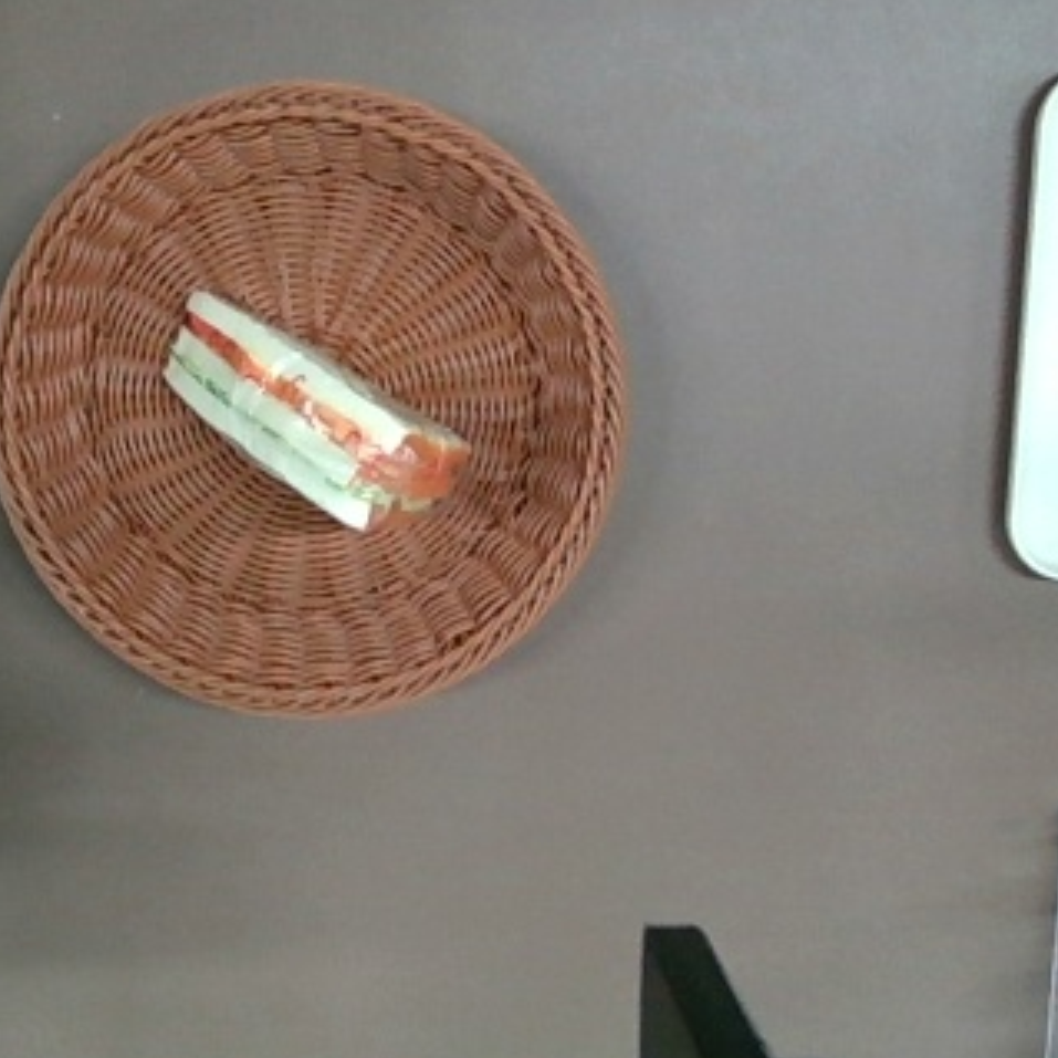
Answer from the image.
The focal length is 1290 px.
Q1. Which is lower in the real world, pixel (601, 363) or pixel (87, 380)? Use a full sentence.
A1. Of pixel (601, 363) and pixel (87, 380), pixel (87, 380) is lower.

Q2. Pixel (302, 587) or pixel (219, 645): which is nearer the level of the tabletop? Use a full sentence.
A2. Of pixel (302, 587) and pixel (219, 645), pixel (302, 587) is lower.

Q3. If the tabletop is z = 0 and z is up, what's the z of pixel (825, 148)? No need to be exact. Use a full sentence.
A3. Measured up from the tabletop, pixel (825, 148) is at 0 mm.

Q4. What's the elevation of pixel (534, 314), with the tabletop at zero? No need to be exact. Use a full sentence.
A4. Pixel (534, 314) is 27 mm above the tabletop.

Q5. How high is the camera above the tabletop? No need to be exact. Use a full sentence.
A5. The camera is 644 mm above the tabletop.

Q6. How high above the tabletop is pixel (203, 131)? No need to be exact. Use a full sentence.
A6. Pixel (203, 131) is 54 mm above the tabletop.

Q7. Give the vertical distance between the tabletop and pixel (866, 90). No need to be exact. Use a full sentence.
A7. Measured up from the tabletop, pixel (866, 90) is at 0 mm.

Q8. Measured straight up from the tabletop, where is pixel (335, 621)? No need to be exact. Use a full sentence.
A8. Pixel (335, 621) is 23 mm above the tabletop.

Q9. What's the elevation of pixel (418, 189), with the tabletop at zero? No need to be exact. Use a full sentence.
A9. Relative to the tabletop, the height of pixel (418, 189) is 25 mm.

